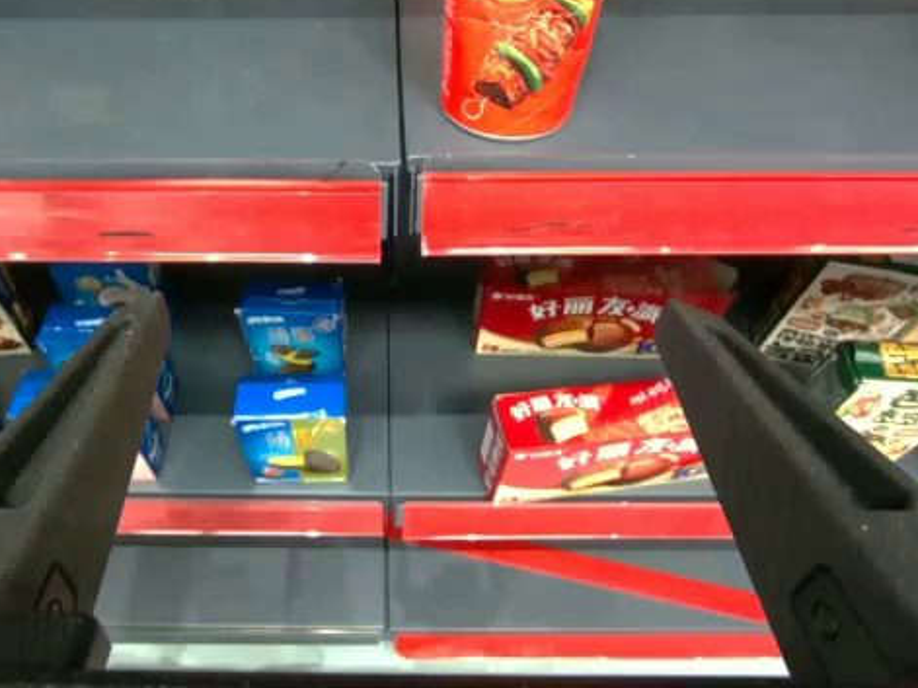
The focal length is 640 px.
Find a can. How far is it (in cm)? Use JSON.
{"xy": [519, 28], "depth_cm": 27.4}
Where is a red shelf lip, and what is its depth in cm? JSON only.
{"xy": [306, 221], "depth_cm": 30.9}
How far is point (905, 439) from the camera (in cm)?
59.1
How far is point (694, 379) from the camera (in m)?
0.112
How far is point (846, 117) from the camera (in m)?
0.326
